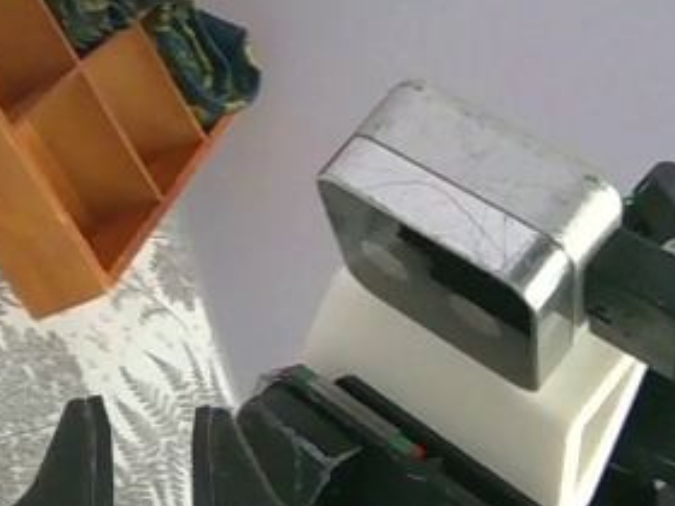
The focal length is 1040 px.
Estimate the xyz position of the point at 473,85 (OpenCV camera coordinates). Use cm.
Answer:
(8.2, -10.4, 67.3)

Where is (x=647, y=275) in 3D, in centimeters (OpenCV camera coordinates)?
(4.5, 0.4, 16.1)

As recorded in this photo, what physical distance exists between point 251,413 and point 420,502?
1.31 inches

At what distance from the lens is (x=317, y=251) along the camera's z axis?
0.71m

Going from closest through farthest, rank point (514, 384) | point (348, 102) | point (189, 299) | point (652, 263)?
1. point (652, 263)
2. point (514, 384)
3. point (189, 299)
4. point (348, 102)

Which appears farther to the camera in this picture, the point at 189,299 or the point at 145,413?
the point at 189,299

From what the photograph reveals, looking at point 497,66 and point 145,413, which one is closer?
point 145,413

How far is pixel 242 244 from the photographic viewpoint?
726 millimetres

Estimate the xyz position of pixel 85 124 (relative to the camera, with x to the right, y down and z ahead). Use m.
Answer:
(-0.133, -0.068, 0.536)

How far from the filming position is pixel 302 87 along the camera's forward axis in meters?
0.71

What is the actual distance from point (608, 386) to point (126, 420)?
0.40m

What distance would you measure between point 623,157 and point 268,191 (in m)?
0.23

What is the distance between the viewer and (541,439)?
185 mm

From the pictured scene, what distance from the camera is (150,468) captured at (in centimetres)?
12.9

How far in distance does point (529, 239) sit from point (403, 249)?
0.070ft

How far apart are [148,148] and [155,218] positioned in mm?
79

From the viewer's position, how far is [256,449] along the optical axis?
0.18 meters

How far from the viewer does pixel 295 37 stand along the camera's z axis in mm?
713

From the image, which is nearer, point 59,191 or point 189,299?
point 59,191

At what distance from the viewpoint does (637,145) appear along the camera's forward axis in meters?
0.64

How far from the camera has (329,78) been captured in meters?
0.71

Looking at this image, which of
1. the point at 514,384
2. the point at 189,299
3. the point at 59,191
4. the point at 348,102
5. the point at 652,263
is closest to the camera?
the point at 652,263
